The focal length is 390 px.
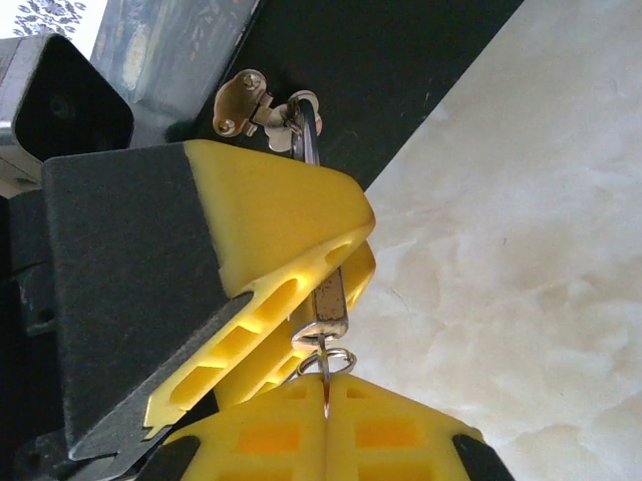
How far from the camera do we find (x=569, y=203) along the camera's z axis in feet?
0.388

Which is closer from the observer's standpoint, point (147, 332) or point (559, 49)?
point (147, 332)

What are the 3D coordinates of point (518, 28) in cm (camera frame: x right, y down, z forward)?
(6.8, -7.4, 13.6)

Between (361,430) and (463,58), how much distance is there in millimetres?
133

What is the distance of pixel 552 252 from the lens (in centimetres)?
12.0

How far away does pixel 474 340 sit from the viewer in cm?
13.5

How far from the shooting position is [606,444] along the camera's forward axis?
0.105m

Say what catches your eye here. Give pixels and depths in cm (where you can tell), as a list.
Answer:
- desk [502, 251]: 13.1 cm
- key [331, 298]: 8.7 cm
- small wire ring [327, 358]

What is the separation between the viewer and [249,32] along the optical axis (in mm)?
100

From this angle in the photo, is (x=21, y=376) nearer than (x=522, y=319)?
Yes

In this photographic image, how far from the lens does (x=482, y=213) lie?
138mm

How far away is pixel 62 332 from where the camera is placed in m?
0.063

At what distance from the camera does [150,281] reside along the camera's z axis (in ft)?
0.215

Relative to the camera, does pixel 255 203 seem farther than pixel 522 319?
No

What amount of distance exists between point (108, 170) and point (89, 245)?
0.052ft

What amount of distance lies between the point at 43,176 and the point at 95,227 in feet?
0.063

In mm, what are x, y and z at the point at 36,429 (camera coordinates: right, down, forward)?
(-52, 34, 70)

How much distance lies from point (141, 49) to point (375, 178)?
0.113m
